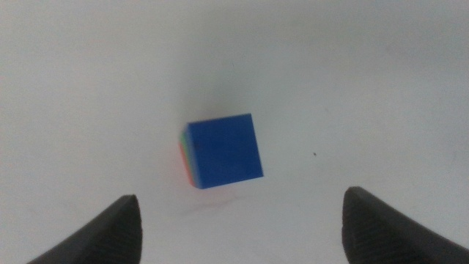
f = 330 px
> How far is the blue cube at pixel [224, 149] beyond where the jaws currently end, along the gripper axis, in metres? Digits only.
0.137
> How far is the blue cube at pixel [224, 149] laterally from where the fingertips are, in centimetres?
left: 1.1
